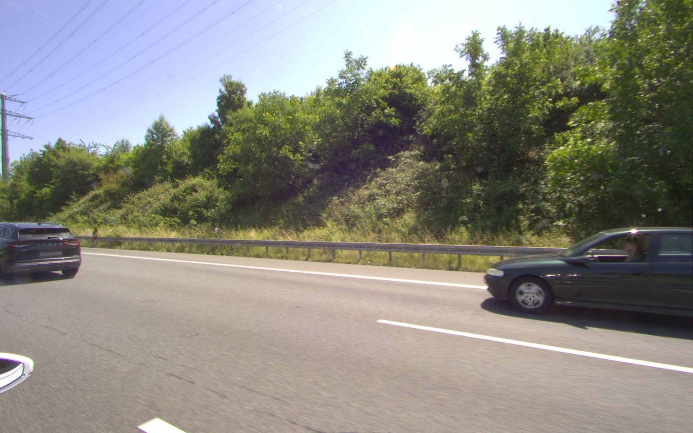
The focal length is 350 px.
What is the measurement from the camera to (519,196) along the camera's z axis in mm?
15200

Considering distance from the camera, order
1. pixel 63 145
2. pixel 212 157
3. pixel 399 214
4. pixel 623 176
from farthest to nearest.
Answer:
1. pixel 63 145
2. pixel 212 157
3. pixel 399 214
4. pixel 623 176

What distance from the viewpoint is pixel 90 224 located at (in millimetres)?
35519

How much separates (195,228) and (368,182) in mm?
12701

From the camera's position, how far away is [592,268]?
5.50 m

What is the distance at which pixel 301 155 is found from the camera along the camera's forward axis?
24.2 metres

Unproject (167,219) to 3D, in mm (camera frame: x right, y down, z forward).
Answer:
(-14513, -247, 28634)

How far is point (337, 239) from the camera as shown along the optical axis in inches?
639

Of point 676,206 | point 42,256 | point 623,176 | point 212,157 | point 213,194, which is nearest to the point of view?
point 42,256

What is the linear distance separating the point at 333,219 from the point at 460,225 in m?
6.94

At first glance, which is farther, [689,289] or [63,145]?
[63,145]

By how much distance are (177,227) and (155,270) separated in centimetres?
1533

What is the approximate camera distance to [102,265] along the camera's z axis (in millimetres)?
13438

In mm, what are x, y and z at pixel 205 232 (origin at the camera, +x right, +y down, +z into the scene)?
(-9540, 617, 23965)

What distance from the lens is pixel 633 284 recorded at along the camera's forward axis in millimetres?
5190

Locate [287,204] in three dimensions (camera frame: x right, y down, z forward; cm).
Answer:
(-397, -121, 2380)

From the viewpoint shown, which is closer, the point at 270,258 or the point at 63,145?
the point at 270,258

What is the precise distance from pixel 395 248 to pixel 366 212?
5.76 meters

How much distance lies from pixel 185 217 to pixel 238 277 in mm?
18761

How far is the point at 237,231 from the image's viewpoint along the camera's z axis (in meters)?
23.7

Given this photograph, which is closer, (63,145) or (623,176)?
(623,176)

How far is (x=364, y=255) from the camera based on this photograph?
14.4 m

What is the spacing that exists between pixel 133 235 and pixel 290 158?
13.0 meters
